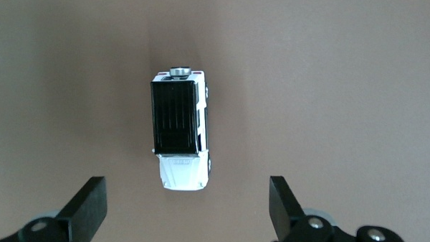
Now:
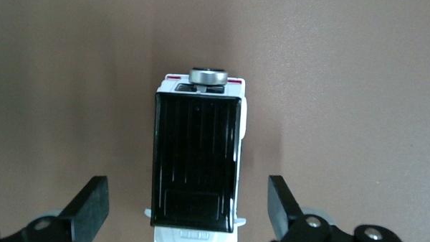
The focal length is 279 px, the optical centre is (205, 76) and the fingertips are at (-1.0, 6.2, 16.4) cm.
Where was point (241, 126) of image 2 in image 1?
[200, 96]
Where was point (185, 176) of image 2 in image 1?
[170, 125]
